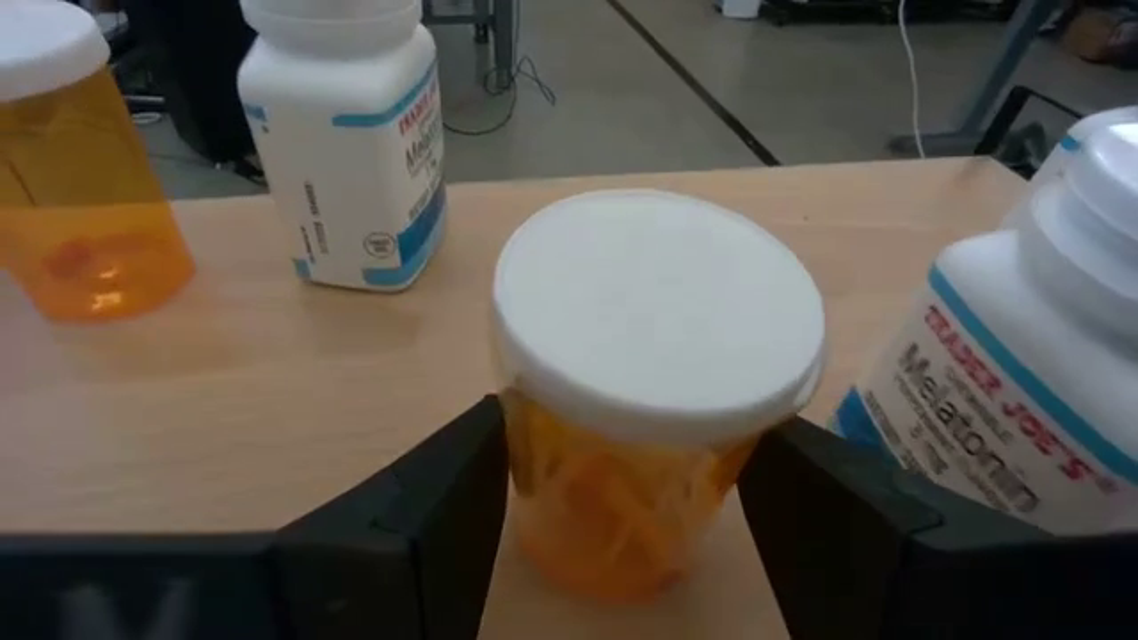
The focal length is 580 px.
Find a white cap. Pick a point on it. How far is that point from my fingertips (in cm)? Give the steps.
Where the fingertips would meet: pixel (626, 425), depth ≈ 11.0 cm
White cap: pixel (662, 320), depth ≈ 7.8 cm
Ahead = object depth − fingertip depth = 7.8 − 11.0 = -3.2 cm
Right of the fingertips ≈ 0.2 cm
Down from the fingertips ≈ -2.0 cm
Total distance = √(ahead² + right² + down²) = √((-3.2)² + 0.2² + (-2.0)²) = 3.8 cm
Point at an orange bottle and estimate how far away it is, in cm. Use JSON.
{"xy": [96, 258], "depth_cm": 14.2}
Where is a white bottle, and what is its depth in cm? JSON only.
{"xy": [338, 79], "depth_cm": 12.8}
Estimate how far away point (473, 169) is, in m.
2.08
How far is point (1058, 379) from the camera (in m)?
0.08
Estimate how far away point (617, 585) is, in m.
0.11
